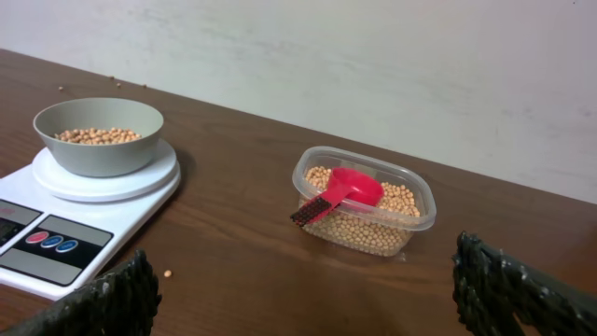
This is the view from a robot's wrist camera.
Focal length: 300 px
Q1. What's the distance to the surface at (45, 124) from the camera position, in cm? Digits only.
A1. 31.0

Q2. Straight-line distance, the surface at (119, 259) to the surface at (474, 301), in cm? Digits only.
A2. 29.4

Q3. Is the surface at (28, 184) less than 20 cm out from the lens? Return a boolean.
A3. false

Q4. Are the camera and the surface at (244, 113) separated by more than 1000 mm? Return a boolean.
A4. false

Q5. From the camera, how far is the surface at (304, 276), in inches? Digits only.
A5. 12.0

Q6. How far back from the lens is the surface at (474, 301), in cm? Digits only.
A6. 7.9

